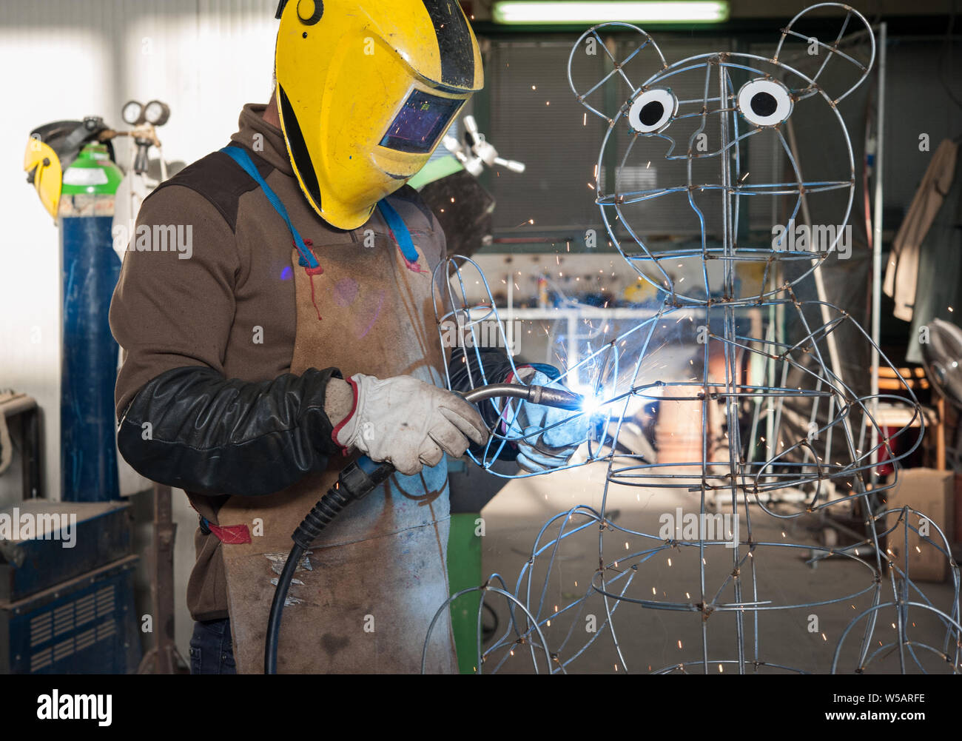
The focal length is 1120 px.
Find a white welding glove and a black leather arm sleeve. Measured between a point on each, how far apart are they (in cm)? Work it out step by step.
White welding glove: at (409, 422), depth ≈ 148.9 cm
Black leather arm sleeve: at (229, 430), depth ≈ 147.7 cm
Difference across the image ≈ 23.6 cm
Depth difference = 148.9 − 147.7 = 1.2 cm
Straight-line distance = √(difference across the image² + depth difference²) = √(23.6² + 1.2²) = 23.6 cm
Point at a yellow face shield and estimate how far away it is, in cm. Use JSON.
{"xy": [44, 173], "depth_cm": 251.0}
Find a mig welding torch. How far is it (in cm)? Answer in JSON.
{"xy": [374, 478], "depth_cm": 152.1}
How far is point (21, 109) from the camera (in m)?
2.549
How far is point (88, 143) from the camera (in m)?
2.545
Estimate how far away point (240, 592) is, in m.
1.659
